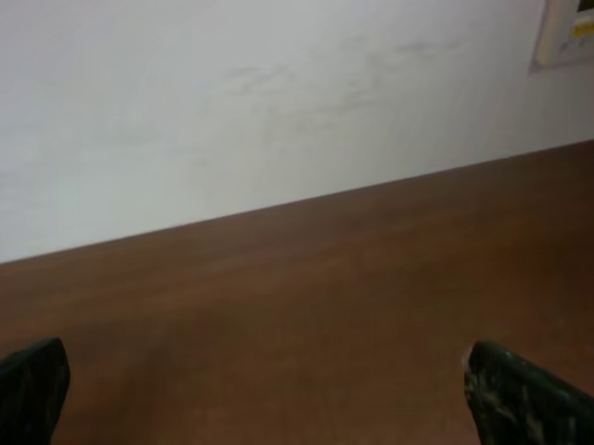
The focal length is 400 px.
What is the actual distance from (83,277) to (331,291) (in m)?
0.343

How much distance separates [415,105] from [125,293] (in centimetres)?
44.2

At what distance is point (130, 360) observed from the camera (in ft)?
1.434

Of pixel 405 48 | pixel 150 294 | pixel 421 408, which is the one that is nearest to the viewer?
pixel 421 408

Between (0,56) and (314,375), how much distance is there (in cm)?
46.4

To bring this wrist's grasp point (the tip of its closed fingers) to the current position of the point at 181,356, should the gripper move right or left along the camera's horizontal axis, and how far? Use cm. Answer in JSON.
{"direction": "left", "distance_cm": 12.0}

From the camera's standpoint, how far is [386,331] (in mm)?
425

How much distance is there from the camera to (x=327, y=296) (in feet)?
1.529

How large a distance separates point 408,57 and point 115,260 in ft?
1.525

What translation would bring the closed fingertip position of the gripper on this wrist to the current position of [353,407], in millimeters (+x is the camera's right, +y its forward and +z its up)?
(58, 279, -136)

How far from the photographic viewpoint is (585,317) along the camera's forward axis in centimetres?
41.1

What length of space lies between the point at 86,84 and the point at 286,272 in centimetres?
31.8

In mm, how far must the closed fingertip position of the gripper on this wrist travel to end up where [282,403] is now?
321

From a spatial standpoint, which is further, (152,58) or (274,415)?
(152,58)

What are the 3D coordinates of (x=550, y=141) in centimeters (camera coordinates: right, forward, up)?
(35.5, 58.8, 11.4)

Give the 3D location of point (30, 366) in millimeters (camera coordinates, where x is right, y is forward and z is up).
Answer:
(-54, 77, -29)

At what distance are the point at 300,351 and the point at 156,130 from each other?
0.309 m

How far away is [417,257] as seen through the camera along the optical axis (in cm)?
49.0

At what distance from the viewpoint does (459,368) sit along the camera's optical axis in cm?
38.8

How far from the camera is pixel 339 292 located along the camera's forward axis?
468 mm

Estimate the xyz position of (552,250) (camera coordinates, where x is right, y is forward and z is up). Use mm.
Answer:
(288, 473, -31)

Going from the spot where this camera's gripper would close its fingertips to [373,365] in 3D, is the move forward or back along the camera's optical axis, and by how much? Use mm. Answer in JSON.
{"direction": "forward", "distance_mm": 306}

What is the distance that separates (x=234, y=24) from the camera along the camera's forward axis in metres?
0.415

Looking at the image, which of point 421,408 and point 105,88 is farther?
point 105,88

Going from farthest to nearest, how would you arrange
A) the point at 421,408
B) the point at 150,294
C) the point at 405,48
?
the point at 150,294 → the point at 405,48 → the point at 421,408

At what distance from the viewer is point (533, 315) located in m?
0.418

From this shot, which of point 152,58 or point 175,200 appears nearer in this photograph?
point 152,58
